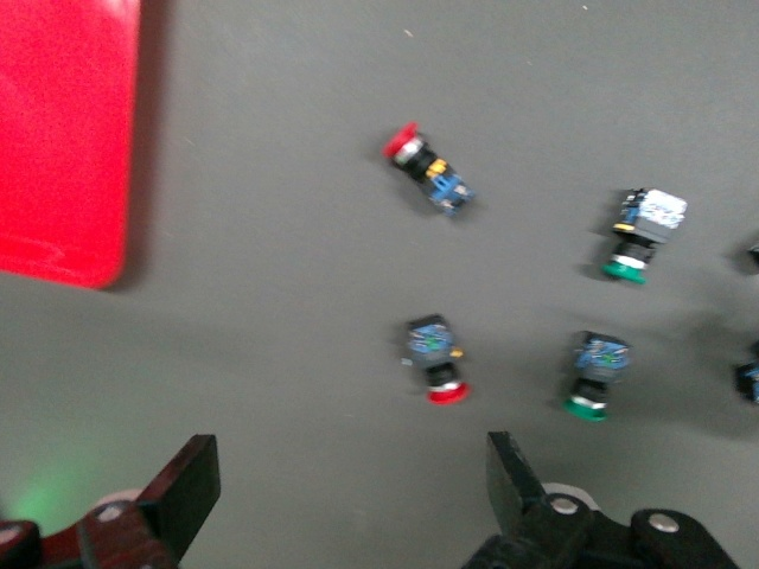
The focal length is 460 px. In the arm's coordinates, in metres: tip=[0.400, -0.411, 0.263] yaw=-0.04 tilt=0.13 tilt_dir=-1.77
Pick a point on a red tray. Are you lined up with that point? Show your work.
Red tray: pixel (67, 50)
Going straight down, the gripper lands at: (378, 291)
Offset right in the image ≈ -0.257 m
Offset up in the image ≈ 0.213 m
Image right, in the arm's axes = (cos(yaw), sin(yaw)) = (cos(-0.04), sin(-0.04)) = (0.999, -0.040)
Image up, in the arm's axes = (-sin(yaw), cos(yaw)) = (0.040, 0.999)
Move = offset right × image right + offset up × image up = -0.257 × (0.999, -0.040) + 0.213 × (0.040, 0.999) = (-0.248, 0.223) m
Goal = tip + move = (0.400, -0.411) + (-0.248, 0.223) = (0.152, -0.188) m
Length of the move = √((-0.248)² + 0.223²) = 0.334 m
Lined up (within 0.02 m)? 0.334 ≥ 0.02, so no
